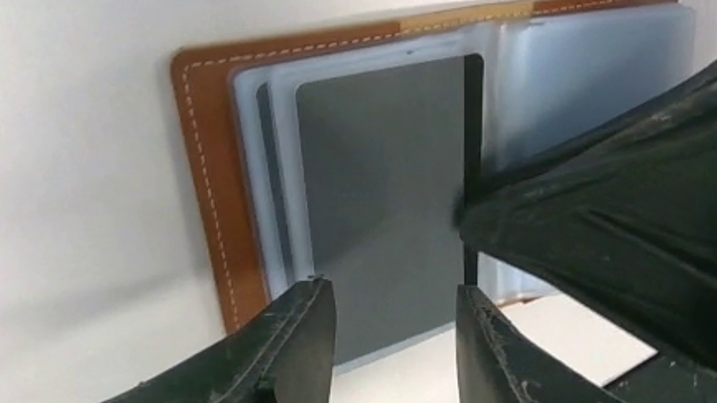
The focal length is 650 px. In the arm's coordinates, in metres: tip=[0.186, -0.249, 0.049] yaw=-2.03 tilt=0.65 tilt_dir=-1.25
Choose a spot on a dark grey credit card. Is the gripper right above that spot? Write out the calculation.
Dark grey credit card: at (380, 190)
Going straight down, the gripper lands at: (337, 231)
Gap right in the picture ≈ 0.013 m
Gap up in the picture ≈ 0.010 m
Picture right, in the arm's axes = (cos(yaw), sin(yaw)) = (cos(-2.03), sin(-2.03)) = (-0.443, -0.896)
Picture up, in the arm's axes = (-sin(yaw), cos(yaw)) = (0.896, -0.443)
Move = gap right * picture right + gap up * picture up = 0.013 * (-0.443, -0.896) + 0.010 * (0.896, -0.443) = (0.003, -0.016) m
New position = tip + move = (0.186, -0.249) + (0.003, -0.016) = (0.189, -0.265) m
Distance to move = sqrt(0.003^2 + (-0.016)^2) = 0.016 m
Lined up (within 0.02 m)? 0.016 < 0.02, so yes
